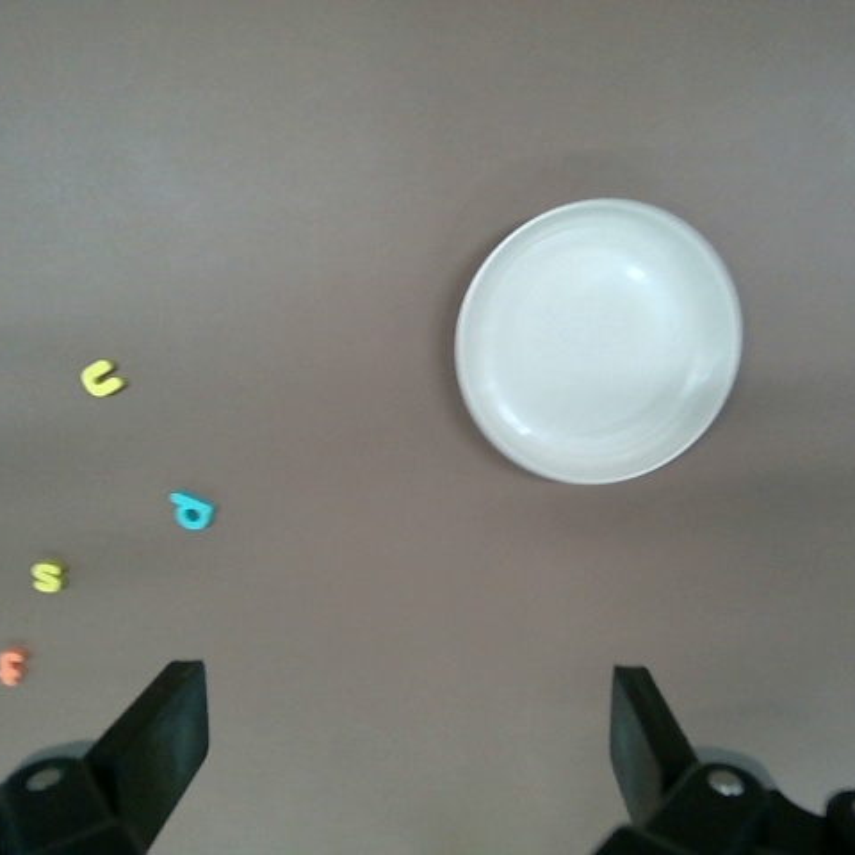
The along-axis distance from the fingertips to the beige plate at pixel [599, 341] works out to 34.6 centimetres.
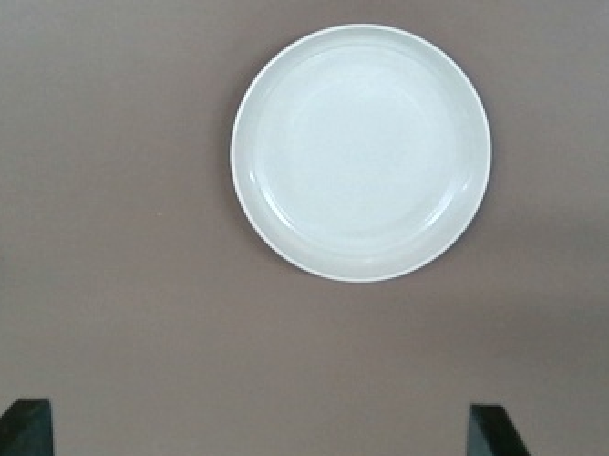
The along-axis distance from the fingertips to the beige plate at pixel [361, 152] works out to 39.7 centimetres.
